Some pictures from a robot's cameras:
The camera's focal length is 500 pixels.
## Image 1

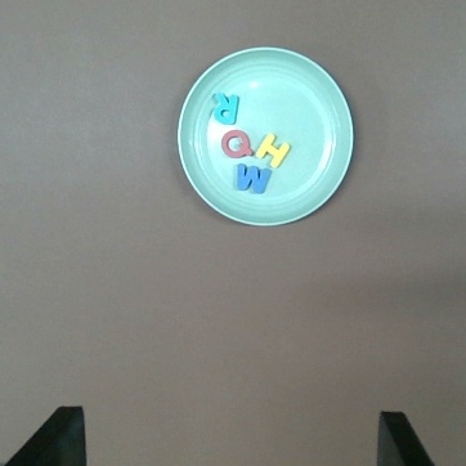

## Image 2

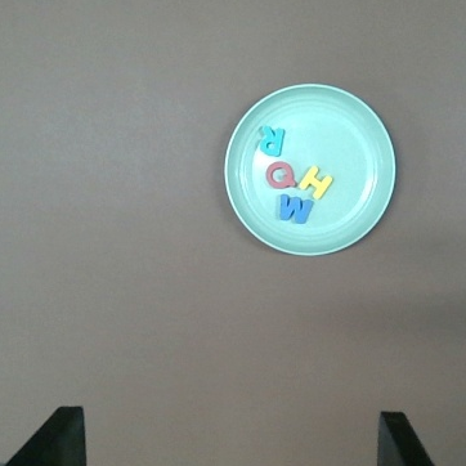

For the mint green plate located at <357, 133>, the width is 20.1 cm.
